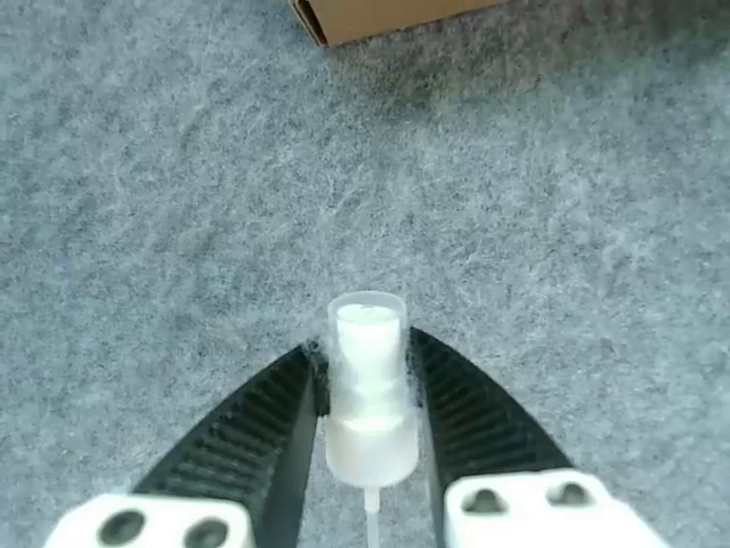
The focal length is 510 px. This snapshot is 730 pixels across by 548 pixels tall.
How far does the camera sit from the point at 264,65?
175mm

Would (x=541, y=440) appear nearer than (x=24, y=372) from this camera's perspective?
Yes

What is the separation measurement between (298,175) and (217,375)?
0.079m

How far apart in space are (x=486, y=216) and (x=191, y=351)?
11.7 cm

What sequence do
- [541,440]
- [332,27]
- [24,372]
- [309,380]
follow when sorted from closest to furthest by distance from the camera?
[541,440] < [309,380] < [332,27] < [24,372]

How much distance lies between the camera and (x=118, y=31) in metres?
0.178

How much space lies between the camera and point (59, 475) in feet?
0.663

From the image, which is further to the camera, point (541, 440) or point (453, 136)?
point (453, 136)

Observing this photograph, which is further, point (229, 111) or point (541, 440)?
point (229, 111)

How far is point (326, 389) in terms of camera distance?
4.92 inches

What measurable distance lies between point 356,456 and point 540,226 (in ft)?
0.319

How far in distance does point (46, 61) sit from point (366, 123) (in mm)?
115

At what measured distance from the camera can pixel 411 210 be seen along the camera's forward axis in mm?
177

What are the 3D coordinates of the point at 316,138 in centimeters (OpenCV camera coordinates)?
(-1.6, -4.6, 17.6)

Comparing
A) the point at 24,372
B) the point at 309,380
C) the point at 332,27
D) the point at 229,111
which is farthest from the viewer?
the point at 24,372

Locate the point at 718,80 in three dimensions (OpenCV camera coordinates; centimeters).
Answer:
(11.2, -6.1, 16.3)

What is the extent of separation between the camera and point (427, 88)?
0.171 metres

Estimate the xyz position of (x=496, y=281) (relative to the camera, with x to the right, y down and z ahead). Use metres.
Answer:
(0.045, 0.003, 0.177)

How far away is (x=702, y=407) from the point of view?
0.574 ft

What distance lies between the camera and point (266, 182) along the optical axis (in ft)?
0.589

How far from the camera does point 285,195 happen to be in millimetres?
180

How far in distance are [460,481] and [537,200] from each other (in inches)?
4.60

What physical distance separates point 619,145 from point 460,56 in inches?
2.34
